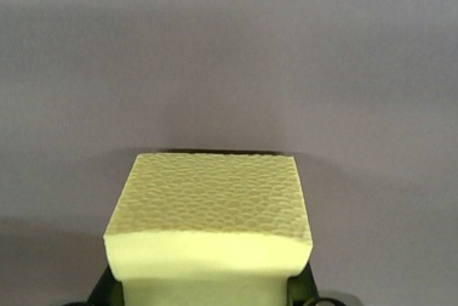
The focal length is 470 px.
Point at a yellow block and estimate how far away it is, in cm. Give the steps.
Location: (207, 234)
Edges: (113, 269), (301, 269)
Span in pixels = 301 - 113 = 188 px
Physical span ≈ 5.3 cm
Distance = focal length × physical span / span in pixels = 470 × 5.3 / 188 = 13.2 cm
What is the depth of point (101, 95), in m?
0.190
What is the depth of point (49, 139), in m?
0.195
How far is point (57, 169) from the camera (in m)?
0.198
